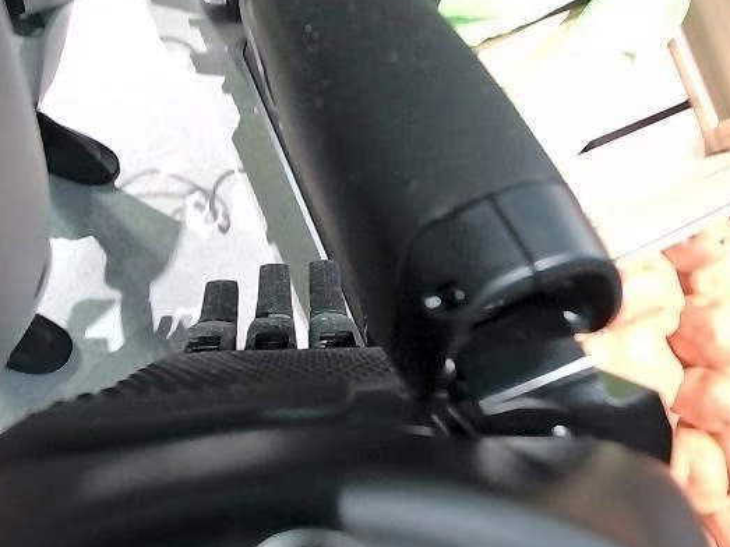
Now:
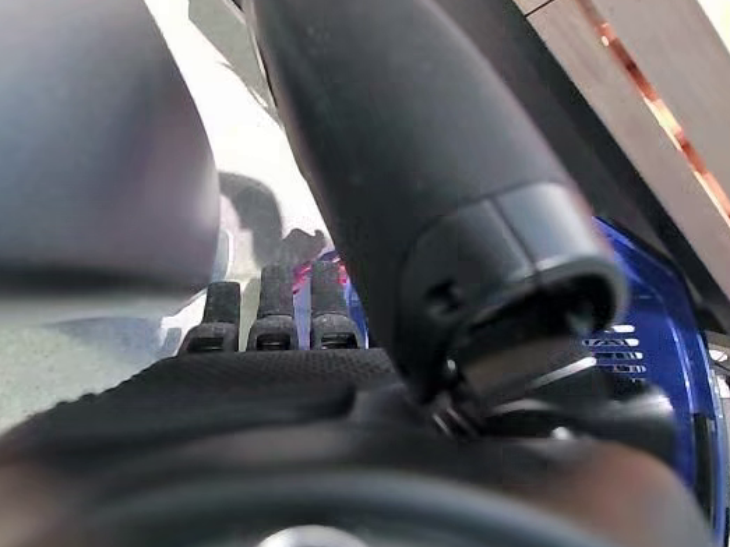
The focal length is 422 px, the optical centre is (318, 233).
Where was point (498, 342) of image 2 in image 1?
on the gripper
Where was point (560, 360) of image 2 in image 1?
on the gripper
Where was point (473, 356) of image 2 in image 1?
on the gripper
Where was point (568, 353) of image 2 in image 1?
on the gripper
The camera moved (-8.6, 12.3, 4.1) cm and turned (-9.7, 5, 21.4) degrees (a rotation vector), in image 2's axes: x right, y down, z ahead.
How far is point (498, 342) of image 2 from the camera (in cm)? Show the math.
Same point in image 1: it moves with the camera, so can't triangulate
Estimated depth ≈ 5.8 cm
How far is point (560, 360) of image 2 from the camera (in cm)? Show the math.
Same point in image 1: it moves with the camera, so can't triangulate
Estimated depth ≈ 5.7 cm
